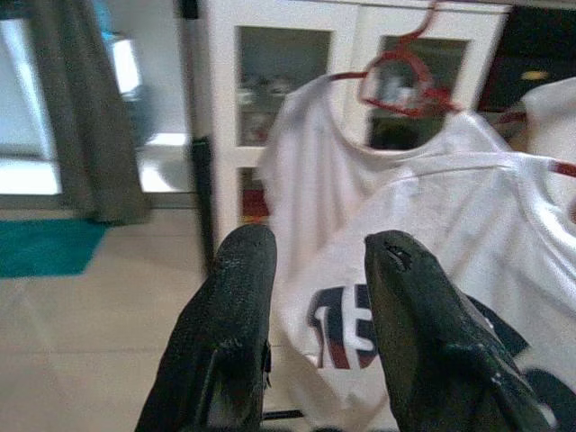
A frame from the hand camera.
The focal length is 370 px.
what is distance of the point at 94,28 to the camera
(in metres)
1.003 m
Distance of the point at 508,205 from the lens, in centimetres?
33.4 cm
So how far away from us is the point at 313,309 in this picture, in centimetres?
44.1 cm
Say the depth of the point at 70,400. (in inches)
33.2 in
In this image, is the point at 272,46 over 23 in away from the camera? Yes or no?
Yes
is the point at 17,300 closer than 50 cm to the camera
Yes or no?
No
